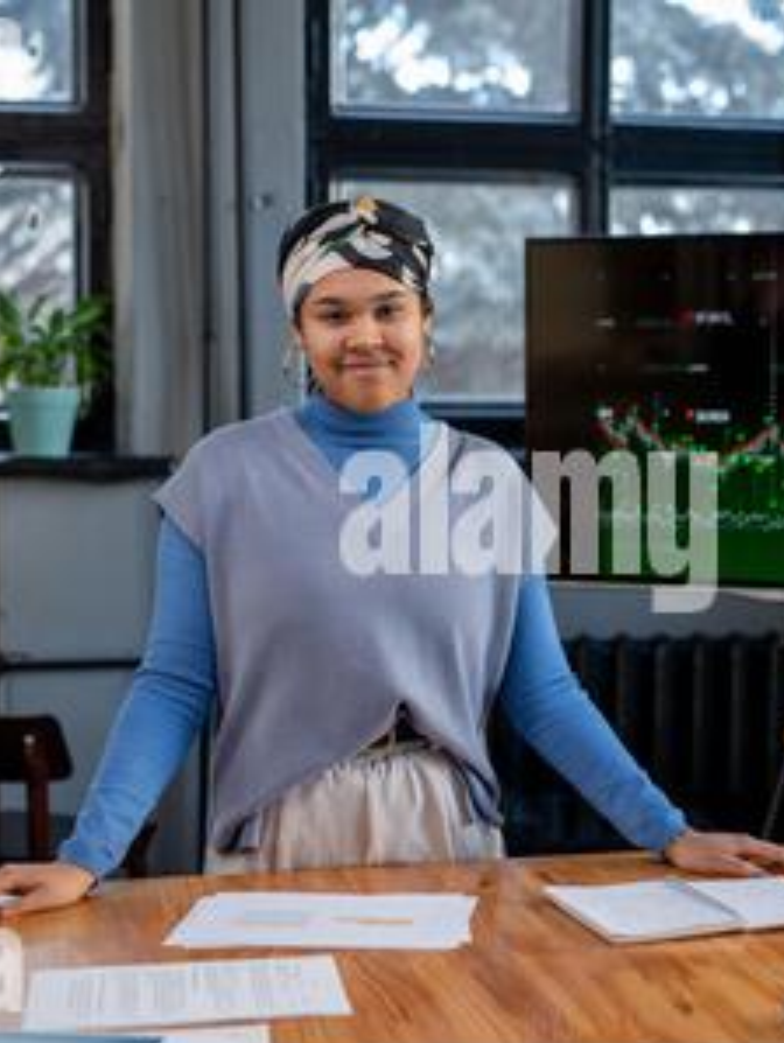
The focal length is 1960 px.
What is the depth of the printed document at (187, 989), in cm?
165.6
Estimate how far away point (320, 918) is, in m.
1.891
